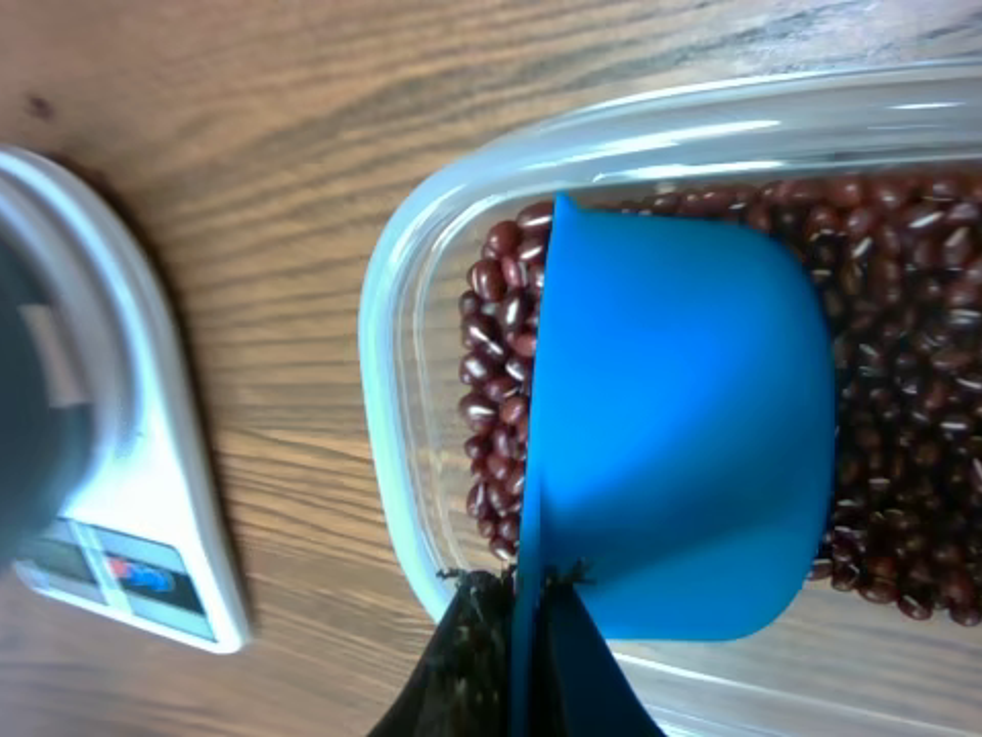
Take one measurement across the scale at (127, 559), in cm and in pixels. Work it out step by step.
True size ≈ 21.8 cm
Edge pixels: (5, 148), (150, 630)
Size in the image = √((150 − 5)² + (630 − 148)²) = 503 px
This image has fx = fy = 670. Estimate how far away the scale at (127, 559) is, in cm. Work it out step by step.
Distance = focal length × true size ÷ size in the image = 670 × 21.8 ÷ 503 = 29.0 cm
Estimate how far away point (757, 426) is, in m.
0.11
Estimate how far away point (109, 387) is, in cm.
23.8
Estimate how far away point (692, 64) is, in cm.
16.0
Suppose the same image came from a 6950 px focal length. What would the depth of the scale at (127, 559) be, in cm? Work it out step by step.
Distance = focal length × true size ÷ size in the image = 6950 × 21.8 ÷ 503 = 301.2 cm
